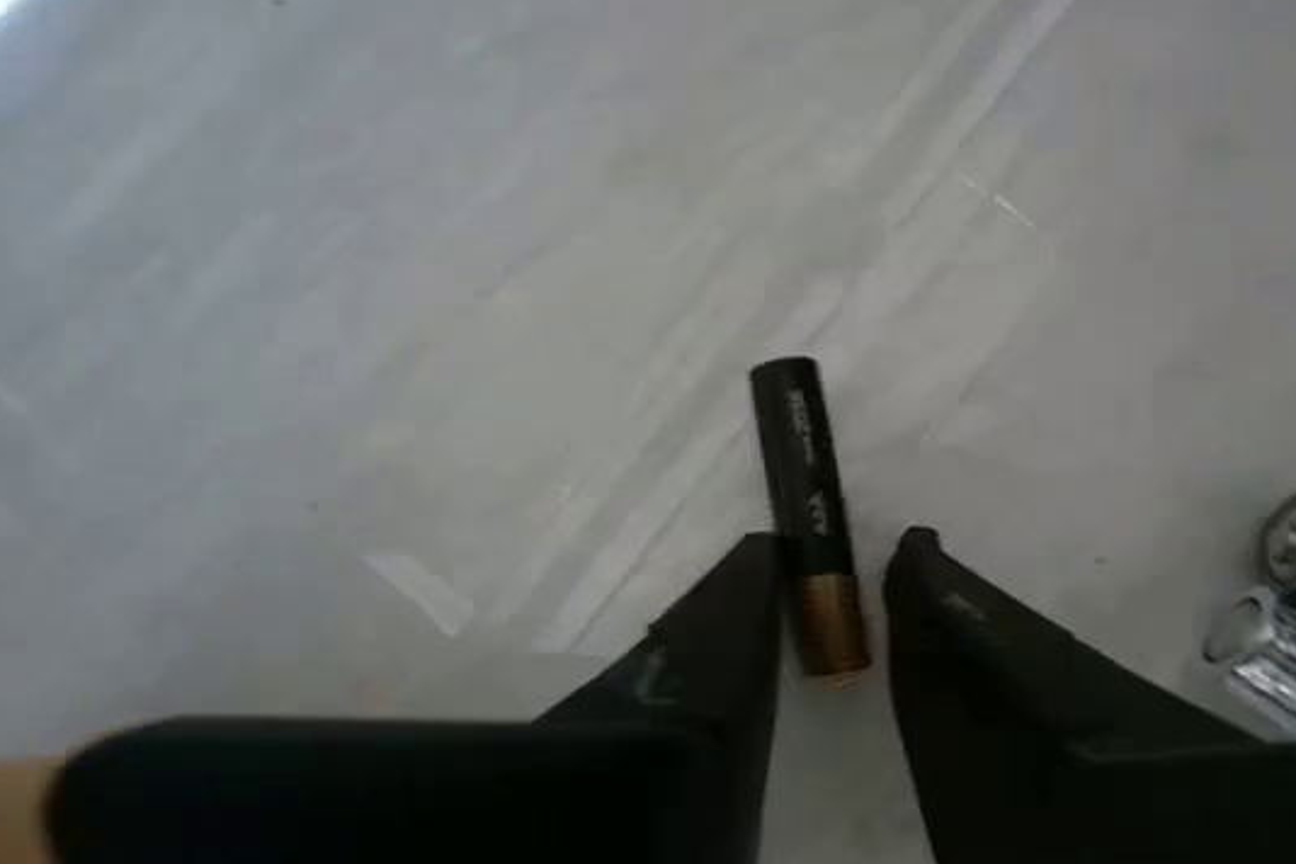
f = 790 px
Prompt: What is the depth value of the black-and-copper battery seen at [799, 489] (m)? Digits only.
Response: 0.105

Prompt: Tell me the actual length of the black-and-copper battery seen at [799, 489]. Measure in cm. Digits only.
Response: 4.4

